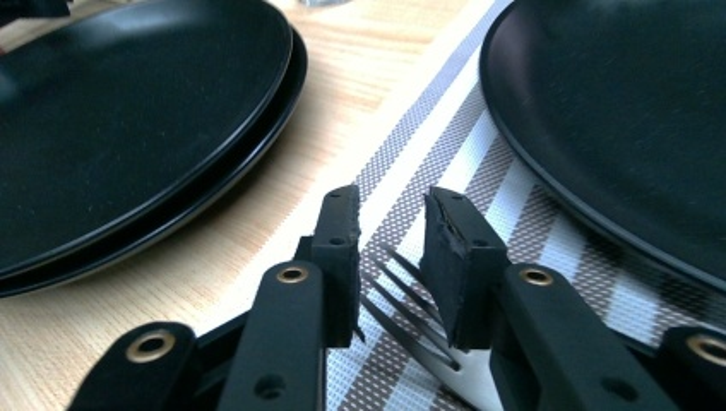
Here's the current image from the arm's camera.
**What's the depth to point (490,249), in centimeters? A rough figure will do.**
approximately 7 cm

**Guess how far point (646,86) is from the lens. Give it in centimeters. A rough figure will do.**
approximately 16 cm

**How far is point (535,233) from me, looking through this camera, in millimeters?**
approximately 131 mm

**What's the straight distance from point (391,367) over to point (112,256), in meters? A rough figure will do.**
approximately 0.10 m

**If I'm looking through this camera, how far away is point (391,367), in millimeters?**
approximately 112 mm

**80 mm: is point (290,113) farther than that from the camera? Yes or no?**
yes

